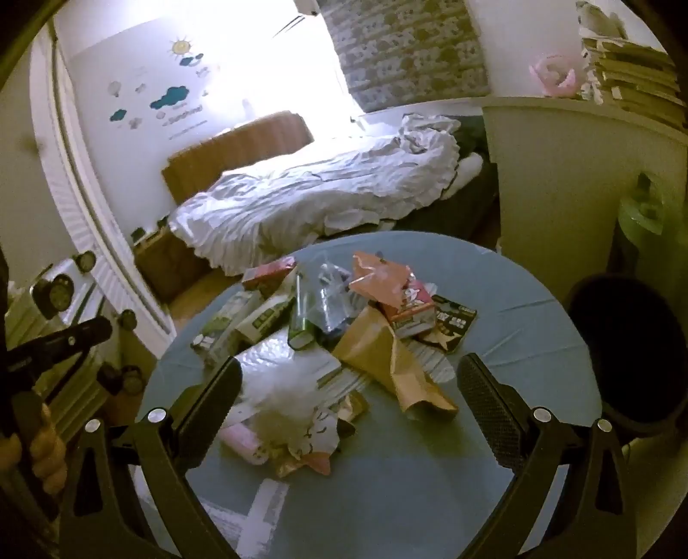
the point at x=277, y=492 distance to camera (centimeters) = 17.0
the point at x=329, y=213 distance to camera (centimeters) = 67.5
the point at x=174, y=222 distance to camera (centimeters) = 171.1
the point at x=425, y=388 distance to camera (centimeters) = 18.2
the point at x=311, y=352 distance to camera (centimeters) = 27.4
the point at x=301, y=127 distance to camera (centimeters) = 247.6
depth at the point at x=233, y=205 (centimeters) = 155.2
